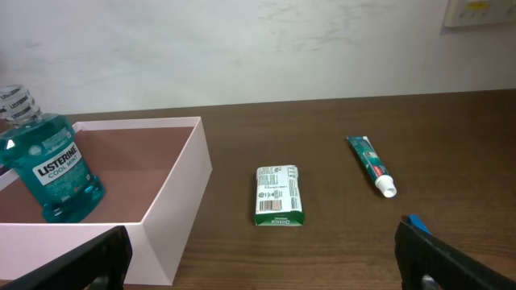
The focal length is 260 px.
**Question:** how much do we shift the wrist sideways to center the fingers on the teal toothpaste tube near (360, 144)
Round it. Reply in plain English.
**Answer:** The sideways correction needed to align the end effector with the teal toothpaste tube near (360, 144) is 16 cm to the right.

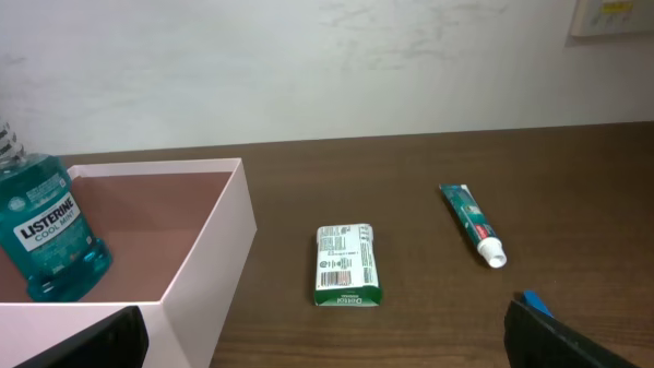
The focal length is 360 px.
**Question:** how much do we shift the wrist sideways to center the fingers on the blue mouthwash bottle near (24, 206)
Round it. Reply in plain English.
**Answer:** The sideways correction needed to align the end effector with the blue mouthwash bottle near (24, 206) is 24 cm to the left.

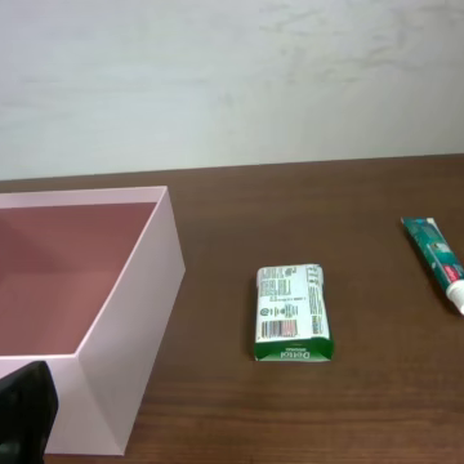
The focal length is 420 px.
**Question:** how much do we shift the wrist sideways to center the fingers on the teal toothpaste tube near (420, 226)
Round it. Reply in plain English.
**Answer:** The sideways correction needed to align the end effector with the teal toothpaste tube near (420, 226) is 16 cm to the right.

